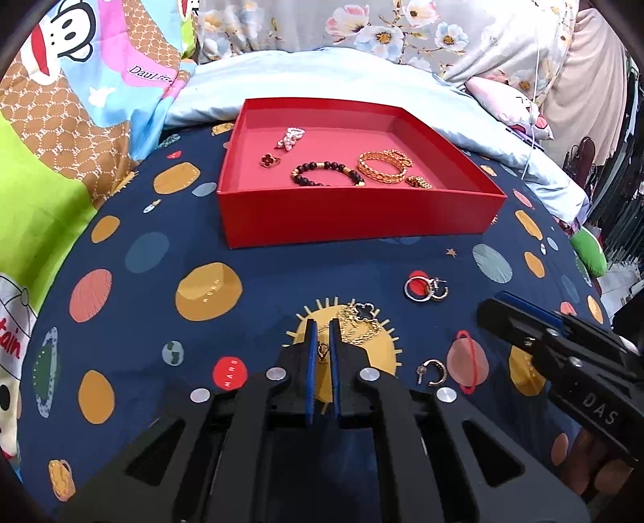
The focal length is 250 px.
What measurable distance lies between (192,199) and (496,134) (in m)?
0.67

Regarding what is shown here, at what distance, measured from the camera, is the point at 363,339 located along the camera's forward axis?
13.9 centimetres

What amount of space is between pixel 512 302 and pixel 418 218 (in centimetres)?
9.4

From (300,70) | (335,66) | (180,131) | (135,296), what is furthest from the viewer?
(335,66)

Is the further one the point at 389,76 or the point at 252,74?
the point at 389,76

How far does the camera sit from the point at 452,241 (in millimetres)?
200

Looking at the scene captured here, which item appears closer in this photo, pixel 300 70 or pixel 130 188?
pixel 130 188

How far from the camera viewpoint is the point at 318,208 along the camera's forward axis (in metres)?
0.15

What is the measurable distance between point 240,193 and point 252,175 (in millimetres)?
109

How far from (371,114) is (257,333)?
13.56 inches

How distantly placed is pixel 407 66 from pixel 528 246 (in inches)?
42.26

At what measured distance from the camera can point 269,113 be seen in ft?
0.97

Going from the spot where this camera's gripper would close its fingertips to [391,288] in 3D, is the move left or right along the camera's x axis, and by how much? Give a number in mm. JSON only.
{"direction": "right", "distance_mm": 48}

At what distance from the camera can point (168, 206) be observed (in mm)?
193

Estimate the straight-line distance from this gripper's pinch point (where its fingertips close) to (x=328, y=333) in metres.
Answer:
0.01

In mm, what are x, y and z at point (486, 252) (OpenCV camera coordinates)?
(155, -8, 198)

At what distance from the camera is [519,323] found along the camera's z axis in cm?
9.4

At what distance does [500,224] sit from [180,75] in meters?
0.67

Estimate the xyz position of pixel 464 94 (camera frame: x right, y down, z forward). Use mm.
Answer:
(663, -780, 814)

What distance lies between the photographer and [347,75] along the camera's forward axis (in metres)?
0.56

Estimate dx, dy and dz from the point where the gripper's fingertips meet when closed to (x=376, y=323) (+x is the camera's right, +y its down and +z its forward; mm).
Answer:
(33, 3, 16)

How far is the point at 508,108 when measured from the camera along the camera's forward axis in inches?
25.28

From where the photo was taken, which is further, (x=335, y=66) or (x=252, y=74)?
(x=335, y=66)

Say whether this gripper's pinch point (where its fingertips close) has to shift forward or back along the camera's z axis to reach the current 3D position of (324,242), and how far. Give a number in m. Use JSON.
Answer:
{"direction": "forward", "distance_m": 0.051}

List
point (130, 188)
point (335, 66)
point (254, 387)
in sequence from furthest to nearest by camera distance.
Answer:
point (335, 66), point (130, 188), point (254, 387)

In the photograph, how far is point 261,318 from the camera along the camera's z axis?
13.9 cm

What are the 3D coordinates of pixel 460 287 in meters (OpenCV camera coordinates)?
(0.106, 0.020, 0.169)
